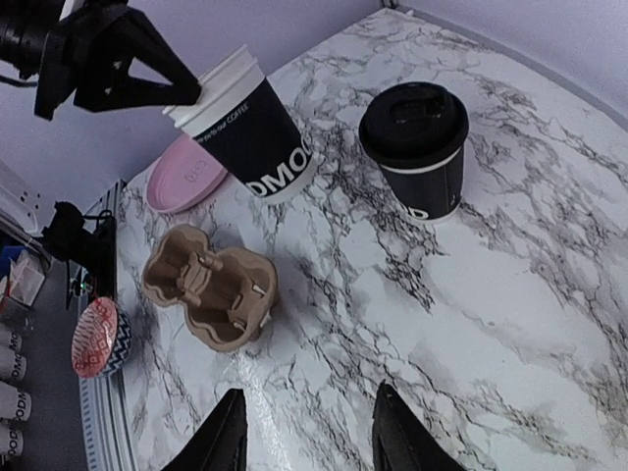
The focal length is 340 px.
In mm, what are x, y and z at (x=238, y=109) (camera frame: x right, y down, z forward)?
(-49, -90, 233)

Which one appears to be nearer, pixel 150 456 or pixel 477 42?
pixel 150 456

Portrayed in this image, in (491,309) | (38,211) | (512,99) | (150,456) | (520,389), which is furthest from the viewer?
(38,211)

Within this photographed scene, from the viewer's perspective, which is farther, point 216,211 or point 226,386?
point 216,211

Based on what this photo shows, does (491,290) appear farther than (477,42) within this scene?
No

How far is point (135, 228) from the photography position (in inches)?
21.95

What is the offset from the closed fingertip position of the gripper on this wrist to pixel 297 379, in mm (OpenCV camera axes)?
(-9, 85, 204)

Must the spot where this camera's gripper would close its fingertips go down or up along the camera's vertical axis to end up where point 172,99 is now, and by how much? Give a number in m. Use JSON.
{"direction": "up", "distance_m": 0.145}

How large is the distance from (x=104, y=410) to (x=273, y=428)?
0.932 feet

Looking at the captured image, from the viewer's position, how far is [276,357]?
1.043ft

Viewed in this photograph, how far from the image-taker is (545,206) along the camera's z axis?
0.27 m

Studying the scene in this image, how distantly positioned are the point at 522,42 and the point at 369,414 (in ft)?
1.72

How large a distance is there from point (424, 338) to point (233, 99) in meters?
0.24

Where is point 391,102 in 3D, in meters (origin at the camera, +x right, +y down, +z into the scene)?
(0.068, -0.104, 0.251)

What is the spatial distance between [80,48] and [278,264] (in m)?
0.29

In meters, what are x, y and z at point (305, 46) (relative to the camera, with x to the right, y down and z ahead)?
(-0.001, -0.400, 0.651)

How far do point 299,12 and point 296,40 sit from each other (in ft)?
0.21

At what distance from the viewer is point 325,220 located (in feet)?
1.24

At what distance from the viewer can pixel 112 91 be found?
0.617ft

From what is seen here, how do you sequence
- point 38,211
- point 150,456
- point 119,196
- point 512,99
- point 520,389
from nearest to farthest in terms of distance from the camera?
point 520,389 < point 150,456 < point 512,99 < point 38,211 < point 119,196

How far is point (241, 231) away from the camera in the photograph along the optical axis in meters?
0.43

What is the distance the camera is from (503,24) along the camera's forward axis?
0.38 metres

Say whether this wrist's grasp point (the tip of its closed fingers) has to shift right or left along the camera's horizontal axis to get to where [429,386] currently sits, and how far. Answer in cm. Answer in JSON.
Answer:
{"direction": "right", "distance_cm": 9.9}

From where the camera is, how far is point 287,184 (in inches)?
11.15

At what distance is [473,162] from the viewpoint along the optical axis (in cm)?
33.0

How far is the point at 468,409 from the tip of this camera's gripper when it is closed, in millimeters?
199

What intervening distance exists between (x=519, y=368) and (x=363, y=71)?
470 millimetres
